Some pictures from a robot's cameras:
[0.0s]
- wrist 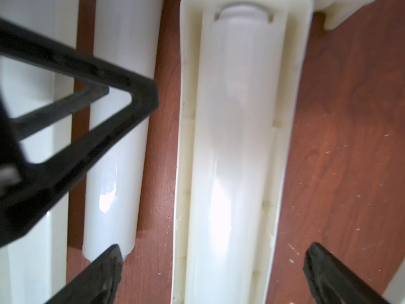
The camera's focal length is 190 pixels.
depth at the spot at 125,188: 22cm
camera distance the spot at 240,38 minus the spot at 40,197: 5cm
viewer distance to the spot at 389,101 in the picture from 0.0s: 16cm
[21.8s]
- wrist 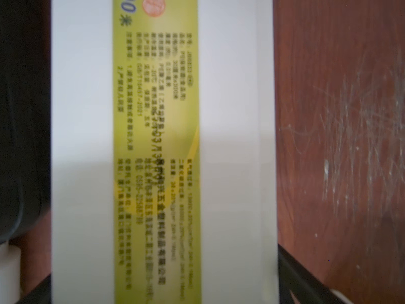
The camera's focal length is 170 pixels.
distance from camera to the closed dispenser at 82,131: 6cm
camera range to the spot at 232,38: 7cm
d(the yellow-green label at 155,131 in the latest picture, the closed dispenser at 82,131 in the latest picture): 3cm
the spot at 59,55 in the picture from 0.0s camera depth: 7cm
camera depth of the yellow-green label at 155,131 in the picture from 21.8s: 6cm
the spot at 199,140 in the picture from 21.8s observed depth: 7cm
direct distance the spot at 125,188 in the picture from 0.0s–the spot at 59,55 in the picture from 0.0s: 17cm
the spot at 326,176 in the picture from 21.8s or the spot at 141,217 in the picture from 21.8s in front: the spot at 141,217 in the picture from 21.8s
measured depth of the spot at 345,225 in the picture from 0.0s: 19cm
